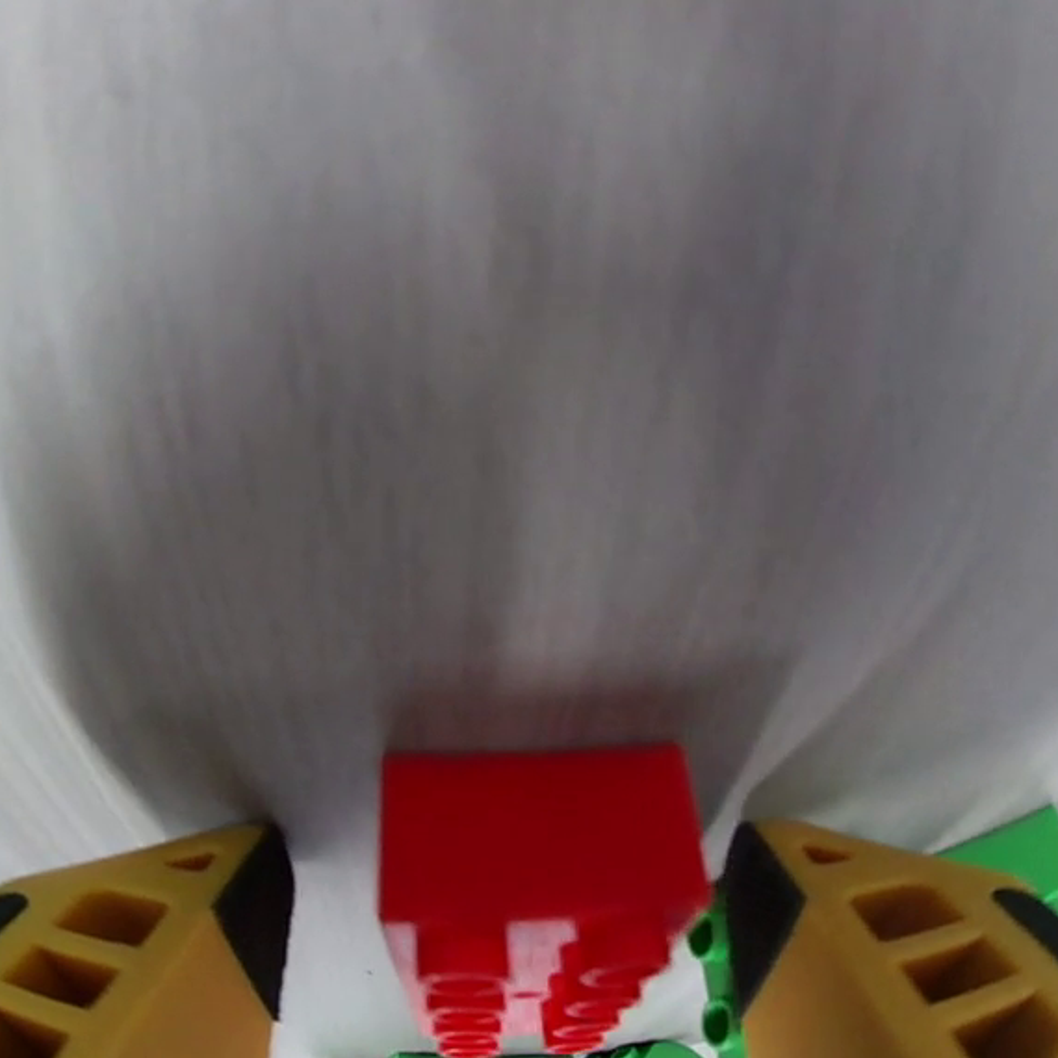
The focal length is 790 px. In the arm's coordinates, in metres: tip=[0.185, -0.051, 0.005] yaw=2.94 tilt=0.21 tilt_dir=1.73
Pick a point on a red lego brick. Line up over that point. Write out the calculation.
Red lego brick: pixel (537, 838)
Spot straight below the gripper: (498, 883)
Gap right in the image ≈ 0.002 m
Gap up in the image ≈ 0.027 m
Image right, in the arm's axes = (cos(yaw), sin(yaw)) = (cos(2.94), sin(2.94)) = (-0.980, 0.200)
Image up, in the arm's axes = (-sin(yaw), cos(yaw)) = (-0.200, -0.980)
Move = gap right × image right + gap up × image up = 0.002 × (-0.980, 0.200) + 0.027 × (-0.200, -0.980) = (-0.007, -0.026) m
New position = tip + move = (0.185, -0.051) + (-0.007, -0.026) = (0.178, -0.077) m
Distance to move = √((-0.007)² + (-0.026)²) = 0.027 m
Lined up before the move (within 0.02 m)? 0.027 ≥ 0.02, so no
